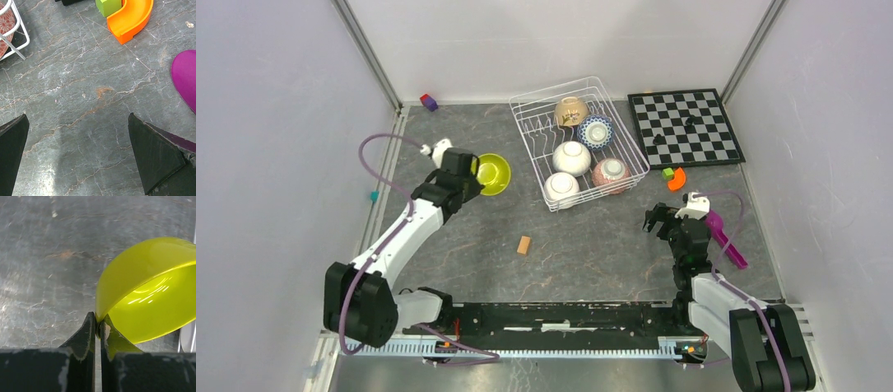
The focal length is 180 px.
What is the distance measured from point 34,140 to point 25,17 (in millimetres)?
180

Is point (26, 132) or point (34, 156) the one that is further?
point (34, 156)

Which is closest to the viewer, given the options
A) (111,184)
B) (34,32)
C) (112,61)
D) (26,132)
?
(26,132)

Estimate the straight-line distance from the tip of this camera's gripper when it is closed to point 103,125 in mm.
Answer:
43

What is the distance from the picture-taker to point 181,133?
173 millimetres

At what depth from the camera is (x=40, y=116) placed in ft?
0.640

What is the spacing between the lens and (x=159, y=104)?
0.604 ft

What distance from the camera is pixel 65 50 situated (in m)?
0.221

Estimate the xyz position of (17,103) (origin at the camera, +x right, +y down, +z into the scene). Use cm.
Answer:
(-9.7, 0.7, 20.4)

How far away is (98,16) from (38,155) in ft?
0.612

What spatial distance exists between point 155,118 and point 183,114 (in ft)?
0.085

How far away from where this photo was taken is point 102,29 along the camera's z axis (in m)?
0.224

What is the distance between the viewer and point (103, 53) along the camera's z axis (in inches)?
8.35

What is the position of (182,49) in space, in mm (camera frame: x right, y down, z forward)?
(91, -53, 202)

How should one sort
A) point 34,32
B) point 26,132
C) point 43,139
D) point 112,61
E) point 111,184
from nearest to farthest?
point 26,132
point 111,184
point 43,139
point 112,61
point 34,32

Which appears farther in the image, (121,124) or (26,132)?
(121,124)

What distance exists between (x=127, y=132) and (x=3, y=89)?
0.160m

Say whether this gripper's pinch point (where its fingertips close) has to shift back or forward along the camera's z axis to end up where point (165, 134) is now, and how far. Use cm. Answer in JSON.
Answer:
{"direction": "back", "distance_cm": 4.4}

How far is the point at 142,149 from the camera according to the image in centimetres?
12.0

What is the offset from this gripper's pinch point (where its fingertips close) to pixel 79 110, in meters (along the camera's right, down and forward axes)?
(-0.003, -0.004, 0.043)

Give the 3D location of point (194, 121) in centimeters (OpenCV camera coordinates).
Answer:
(9.0, 2.2, 17.5)

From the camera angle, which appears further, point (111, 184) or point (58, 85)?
point (58, 85)

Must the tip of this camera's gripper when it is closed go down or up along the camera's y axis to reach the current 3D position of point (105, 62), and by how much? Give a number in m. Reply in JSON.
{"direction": "up", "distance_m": 0.059}

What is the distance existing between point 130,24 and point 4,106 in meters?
0.178

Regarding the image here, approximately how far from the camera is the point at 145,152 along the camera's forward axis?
0.377 feet

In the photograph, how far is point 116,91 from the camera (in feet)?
0.637

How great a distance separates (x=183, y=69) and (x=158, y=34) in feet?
0.186
